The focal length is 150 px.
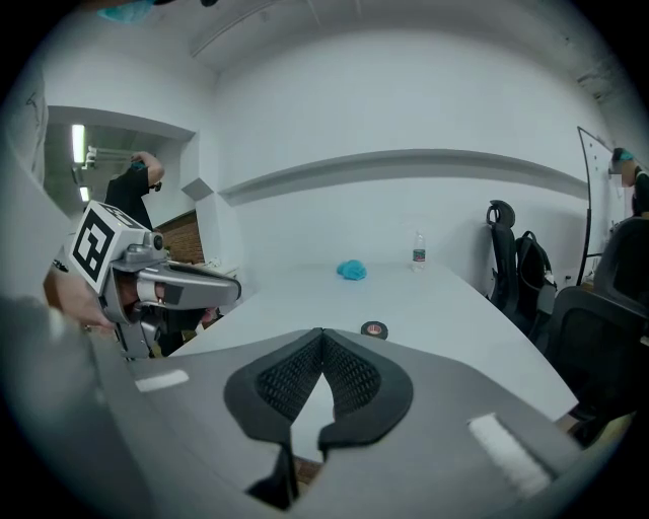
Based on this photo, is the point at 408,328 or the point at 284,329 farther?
the point at 284,329

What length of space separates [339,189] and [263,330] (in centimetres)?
103.1

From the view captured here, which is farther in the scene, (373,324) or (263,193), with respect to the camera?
(263,193)

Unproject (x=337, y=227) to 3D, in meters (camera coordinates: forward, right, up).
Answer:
(1.156, 0.089, 0.216)

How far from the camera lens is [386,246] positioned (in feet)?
3.549

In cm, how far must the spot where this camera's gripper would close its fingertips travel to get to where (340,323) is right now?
38.3

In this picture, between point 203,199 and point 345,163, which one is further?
point 203,199

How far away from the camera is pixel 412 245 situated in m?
1.029

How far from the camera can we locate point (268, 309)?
0.556 metres

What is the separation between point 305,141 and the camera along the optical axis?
94.4 cm

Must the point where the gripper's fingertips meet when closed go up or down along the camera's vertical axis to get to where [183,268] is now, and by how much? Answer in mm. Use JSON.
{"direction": "up", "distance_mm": 38}

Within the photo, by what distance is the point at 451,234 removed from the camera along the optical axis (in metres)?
0.928

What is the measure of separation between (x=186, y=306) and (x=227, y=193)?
1632 mm

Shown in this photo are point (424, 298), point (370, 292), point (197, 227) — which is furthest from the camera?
point (197, 227)

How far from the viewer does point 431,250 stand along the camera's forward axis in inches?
39.19

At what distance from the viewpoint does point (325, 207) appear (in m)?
1.150

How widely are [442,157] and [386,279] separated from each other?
0.974 m

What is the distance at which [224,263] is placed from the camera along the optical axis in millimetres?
1350

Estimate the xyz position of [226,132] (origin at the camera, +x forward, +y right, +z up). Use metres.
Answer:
(1.085, -0.952, 1.192)

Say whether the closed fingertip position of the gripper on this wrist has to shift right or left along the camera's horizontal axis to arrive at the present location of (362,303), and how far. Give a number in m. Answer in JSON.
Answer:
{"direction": "right", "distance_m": 0.144}

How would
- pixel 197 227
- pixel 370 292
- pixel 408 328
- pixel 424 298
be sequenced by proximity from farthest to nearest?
pixel 197 227 > pixel 370 292 > pixel 424 298 > pixel 408 328

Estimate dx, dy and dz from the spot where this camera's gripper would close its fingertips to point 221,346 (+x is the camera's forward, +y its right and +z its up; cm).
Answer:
(25.5, -29.8, -21.2)

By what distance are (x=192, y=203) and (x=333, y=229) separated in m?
1.787

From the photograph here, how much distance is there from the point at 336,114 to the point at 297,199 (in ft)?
2.303

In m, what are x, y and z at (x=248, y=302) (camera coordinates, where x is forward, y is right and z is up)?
(0.615, -0.334, -0.205)

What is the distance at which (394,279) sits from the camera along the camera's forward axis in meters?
0.712

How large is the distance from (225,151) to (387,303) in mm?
1757
